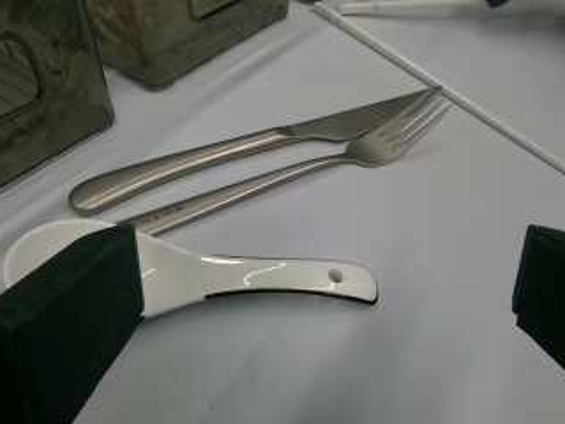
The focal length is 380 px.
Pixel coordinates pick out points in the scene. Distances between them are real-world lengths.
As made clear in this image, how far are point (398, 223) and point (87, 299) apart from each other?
5.89 inches

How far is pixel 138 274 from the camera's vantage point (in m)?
0.08

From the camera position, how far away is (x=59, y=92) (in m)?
0.18

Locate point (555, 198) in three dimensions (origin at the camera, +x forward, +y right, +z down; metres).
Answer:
(0.206, 0.150, -0.007)

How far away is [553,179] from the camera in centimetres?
21.5

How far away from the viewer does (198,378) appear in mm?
132

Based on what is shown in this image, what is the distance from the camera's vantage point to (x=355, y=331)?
0.15m

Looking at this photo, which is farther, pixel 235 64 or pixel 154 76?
pixel 235 64

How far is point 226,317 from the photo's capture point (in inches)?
5.80

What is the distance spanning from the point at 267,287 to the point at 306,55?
19.3 cm

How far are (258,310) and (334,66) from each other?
194 millimetres

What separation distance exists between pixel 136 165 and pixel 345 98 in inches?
5.38

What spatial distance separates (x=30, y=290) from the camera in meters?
0.06

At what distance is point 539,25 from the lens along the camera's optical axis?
0.35m

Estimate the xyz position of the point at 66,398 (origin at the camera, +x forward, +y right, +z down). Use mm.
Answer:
(60, -33, 29)

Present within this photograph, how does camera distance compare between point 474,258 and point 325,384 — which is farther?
point 474,258

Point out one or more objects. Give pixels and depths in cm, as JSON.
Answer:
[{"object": "white ceramic spoon", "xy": [256, 272], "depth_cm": 15.7}]

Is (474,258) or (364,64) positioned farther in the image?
(364,64)
